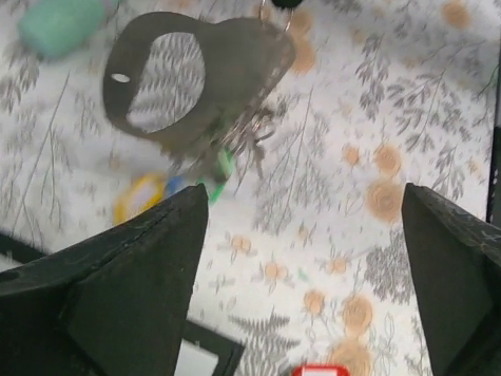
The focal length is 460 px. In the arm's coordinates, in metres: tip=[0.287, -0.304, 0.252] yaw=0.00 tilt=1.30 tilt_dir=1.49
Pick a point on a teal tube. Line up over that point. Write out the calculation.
Teal tube: pixel (61, 20)
Where the gripper would land: (220, 281)
Offset right in the image ≈ -0.148 m
Offset up in the image ≈ 0.193 m
Image right, in the arm's axes = (cos(yaw), sin(yaw)) = (cos(0.00), sin(0.00)) = (1.000, 0.000)
Image up, in the arm's axes = (-sin(yaw), cos(yaw)) = (0.000, 1.000)
Move = offset right × image right + offset up × image up = -0.148 × (1.000, 0.000) + 0.193 × (0.000, 1.000) = (-0.148, 0.193) m
Target = tip + move = (0.287, -0.304) + (-0.148, 0.193) = (0.139, -0.111) m
Length of the move = √((-0.148)² + 0.193²) = 0.243 m
Lined up already (within 0.02 m)? 0.243 ≥ 0.02, so no
